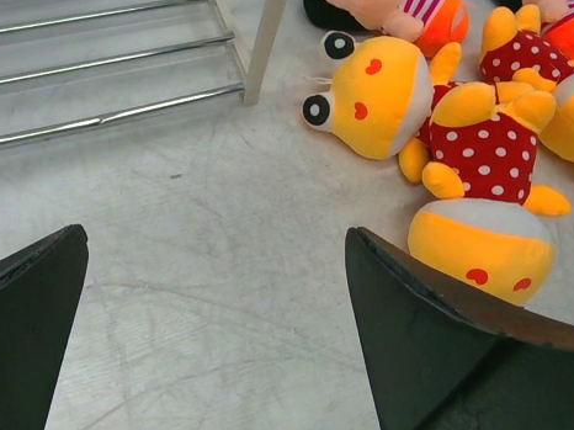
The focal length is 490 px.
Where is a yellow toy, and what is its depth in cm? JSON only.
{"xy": [481, 235], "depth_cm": 37.1}
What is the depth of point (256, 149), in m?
0.47
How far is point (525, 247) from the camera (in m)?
0.37
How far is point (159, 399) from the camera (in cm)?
36.8
